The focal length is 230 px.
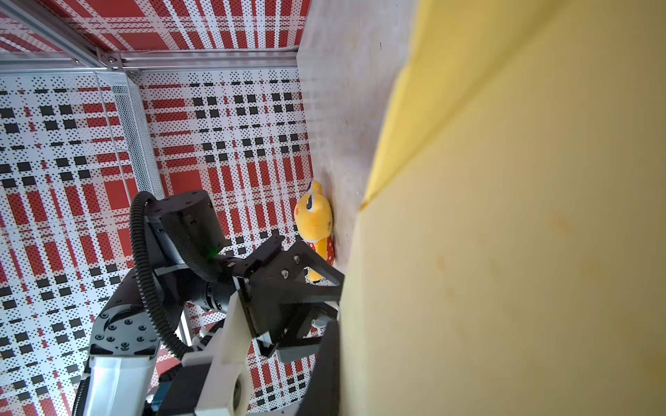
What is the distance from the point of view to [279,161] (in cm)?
69.6

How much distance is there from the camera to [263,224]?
0.700 meters

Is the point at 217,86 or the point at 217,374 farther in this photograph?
the point at 217,86

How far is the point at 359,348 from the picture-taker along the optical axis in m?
0.077

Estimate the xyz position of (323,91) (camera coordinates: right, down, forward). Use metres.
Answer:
(-0.027, -0.198, 0.441)

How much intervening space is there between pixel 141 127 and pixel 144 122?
0.109 feet

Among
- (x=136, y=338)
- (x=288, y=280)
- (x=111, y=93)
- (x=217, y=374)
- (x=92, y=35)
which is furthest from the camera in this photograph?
(x=111, y=93)

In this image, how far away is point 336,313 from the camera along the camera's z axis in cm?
25.1

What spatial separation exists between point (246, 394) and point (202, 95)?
2.200 feet

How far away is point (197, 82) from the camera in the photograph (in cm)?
61.5

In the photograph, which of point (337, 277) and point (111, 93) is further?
point (111, 93)

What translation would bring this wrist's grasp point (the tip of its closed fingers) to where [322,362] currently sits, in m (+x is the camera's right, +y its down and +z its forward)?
(-0.004, -0.005, -0.024)

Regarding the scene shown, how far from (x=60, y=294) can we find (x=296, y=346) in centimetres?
73.6

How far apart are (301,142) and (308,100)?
0.525ft

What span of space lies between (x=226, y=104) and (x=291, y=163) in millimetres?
227

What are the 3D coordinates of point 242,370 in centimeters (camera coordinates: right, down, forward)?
(-6.8, 11.3, 16.8)

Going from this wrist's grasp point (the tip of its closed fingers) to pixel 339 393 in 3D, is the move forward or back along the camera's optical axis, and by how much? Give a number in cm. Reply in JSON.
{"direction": "back", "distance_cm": 2.7}

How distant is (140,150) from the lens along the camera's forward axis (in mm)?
559

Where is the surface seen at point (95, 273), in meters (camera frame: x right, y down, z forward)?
(-0.610, 0.167, 0.588)

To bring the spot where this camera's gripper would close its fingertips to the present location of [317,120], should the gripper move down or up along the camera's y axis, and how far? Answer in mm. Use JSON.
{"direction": "up", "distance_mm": 219}

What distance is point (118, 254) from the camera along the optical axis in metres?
0.597

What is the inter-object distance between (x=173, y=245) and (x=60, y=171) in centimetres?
60.0

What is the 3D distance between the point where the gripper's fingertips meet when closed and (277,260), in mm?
132

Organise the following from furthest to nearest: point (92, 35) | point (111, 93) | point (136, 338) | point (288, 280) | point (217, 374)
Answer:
point (111, 93) → point (92, 35) → point (136, 338) → point (288, 280) → point (217, 374)

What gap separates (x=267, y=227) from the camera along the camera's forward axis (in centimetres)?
70.4

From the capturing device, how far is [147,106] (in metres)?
0.587

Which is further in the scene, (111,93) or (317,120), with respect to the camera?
(111,93)
